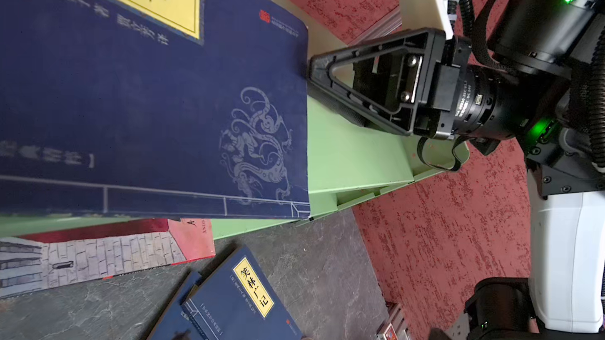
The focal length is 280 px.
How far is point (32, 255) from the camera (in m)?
0.190
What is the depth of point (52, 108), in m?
0.096
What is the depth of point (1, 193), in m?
0.083
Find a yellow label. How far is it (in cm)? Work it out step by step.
Position in the image: (244, 271)
Edge pixels: (239, 263), (269, 311)
Apparent span = sqrt((269 - 239)^2 + (311 - 263)^2) = 57 px
True span ≈ 9.1 cm
Depth = focal length * true span / apparent span = 280 * 9.1 / 57 = 44.7 cm
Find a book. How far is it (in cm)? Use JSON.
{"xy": [241, 318], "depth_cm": 41.8}
